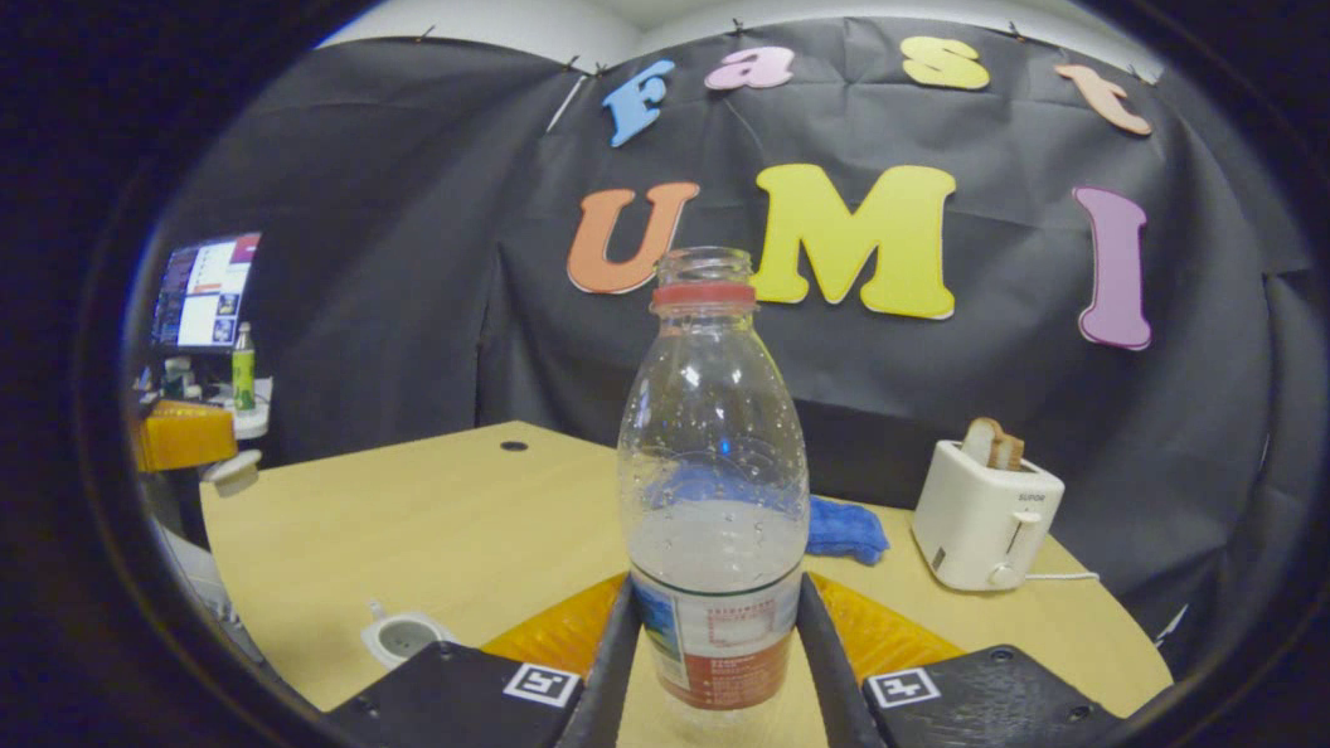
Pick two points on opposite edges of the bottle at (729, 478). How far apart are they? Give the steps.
True size: about 5.2 cm
Edge pixels: (623, 488), (807, 472)
Apparent size = sqrt((807 - 623)^2 + (488 - 472)^2) = 185 px
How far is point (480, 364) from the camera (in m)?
0.990
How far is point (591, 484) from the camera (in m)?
0.616
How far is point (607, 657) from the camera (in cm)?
7.9
